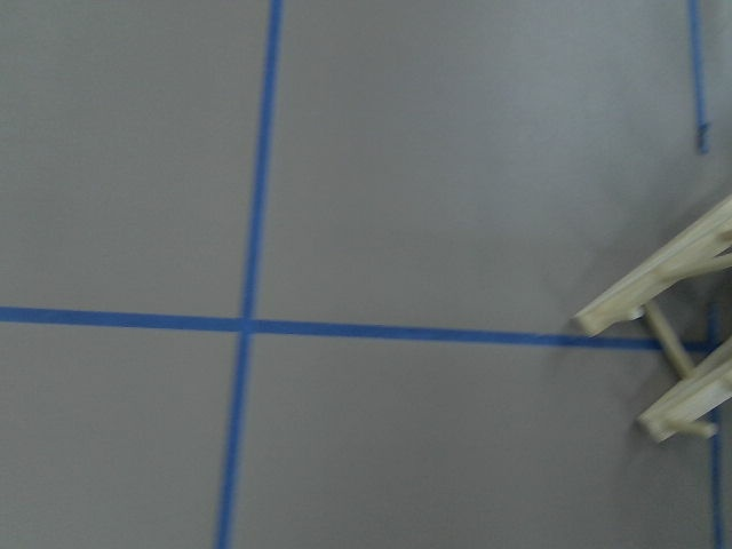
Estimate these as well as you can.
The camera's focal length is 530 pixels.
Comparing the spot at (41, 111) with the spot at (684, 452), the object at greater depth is the spot at (684, 452).
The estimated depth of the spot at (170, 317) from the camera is 37.7 cm.
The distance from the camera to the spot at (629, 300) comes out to 42.8 cm.
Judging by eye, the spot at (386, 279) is 41.3 cm from the camera.
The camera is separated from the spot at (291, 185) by 40.9 cm.
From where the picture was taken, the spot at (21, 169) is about 37.2 cm away.
